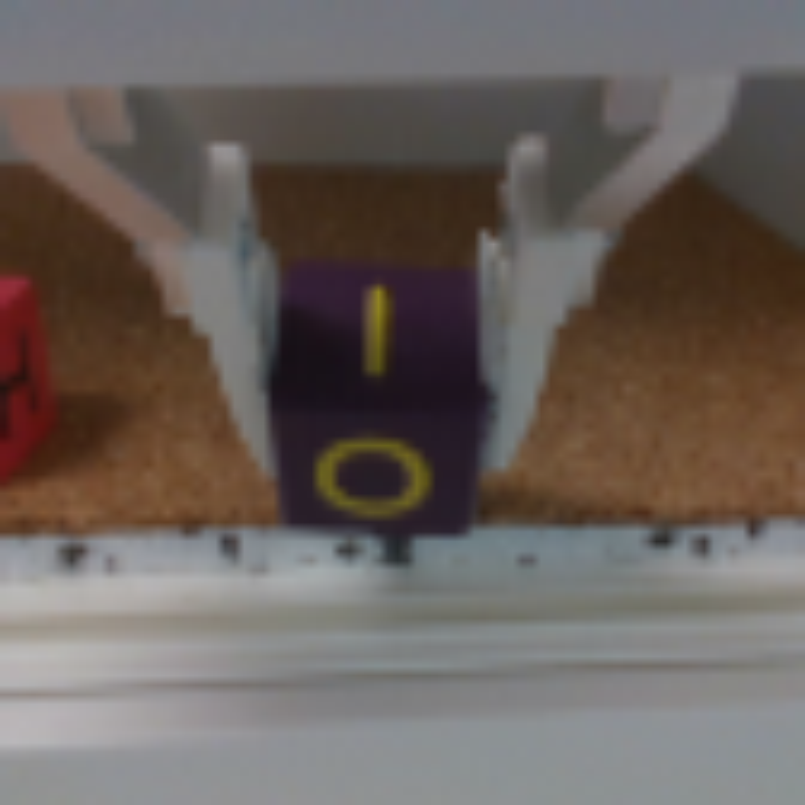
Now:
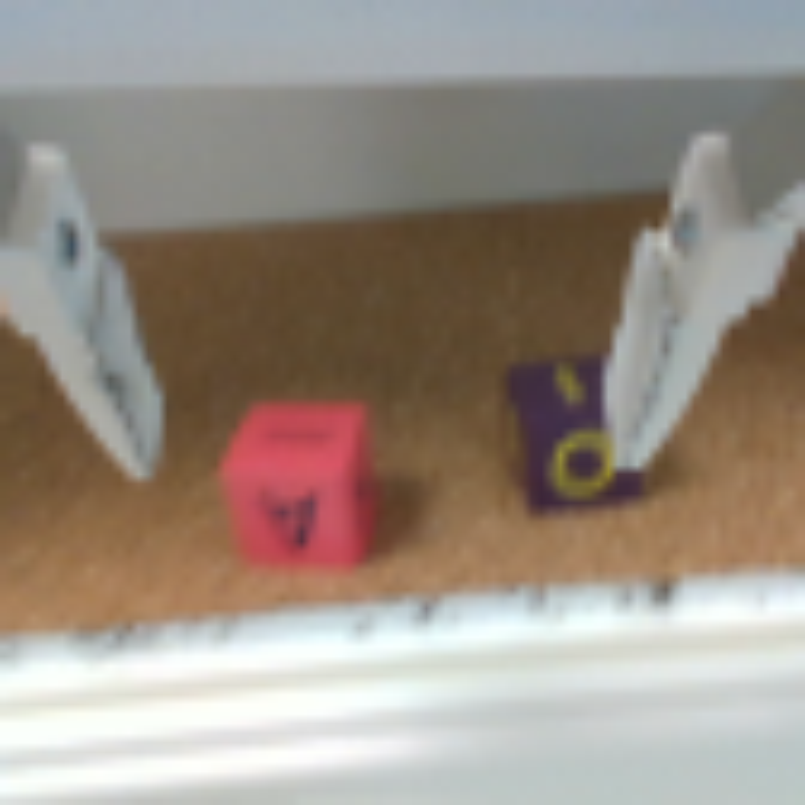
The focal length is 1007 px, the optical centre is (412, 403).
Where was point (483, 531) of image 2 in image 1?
[180, 462]
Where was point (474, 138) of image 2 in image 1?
[310, 88]
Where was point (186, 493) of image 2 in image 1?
out of view
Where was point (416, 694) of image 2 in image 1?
[20, 658]
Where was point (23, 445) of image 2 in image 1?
out of view
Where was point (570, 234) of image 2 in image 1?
[404, 198]
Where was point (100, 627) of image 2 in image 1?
out of view
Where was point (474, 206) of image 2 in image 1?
[307, 166]
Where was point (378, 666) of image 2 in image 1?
out of view
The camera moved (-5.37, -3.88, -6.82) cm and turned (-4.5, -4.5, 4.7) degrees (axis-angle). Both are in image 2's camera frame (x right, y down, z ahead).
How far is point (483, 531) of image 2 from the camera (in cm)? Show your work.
In image 1: (180, 462)
Lens distortion: small
Without the rotation = (180, 462) rotated by (4.5, 4.5, -4.7) degrees = (265, 398)
Disparity in x = 265 - 483 = -218 px
Pixels from centre = 265 - 412 = -147 px
Depth = (focal length × move right - pixels from centre × move ahead) / disparity = (1007 × (-5.37) - (-147) × (-6.82)) / (-218) = (-5407.59 - 1002.54) / (-218) = -6410.13 / (-218) = 29.4 cm
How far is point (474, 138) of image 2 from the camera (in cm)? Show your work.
In image 1: (310, 88)
Lens distortion: small
Without the rotation = (310, 88) rotated by (4.5, 4.5, -4.7) degrees = (358, 8)
Disparity in y = 8 - 138 = -130 px
Pixels from centre = 8 - 403 = -395 px
Depth = (focal length × move down - pixels from centre × move ahead) / disparity = (1007 × (-3.88) - (-395) × (-6.82)) / (-130) = (-3907.16 - 2693.9) / (-130) = -6601.06 / (-130) = 50.8 cm
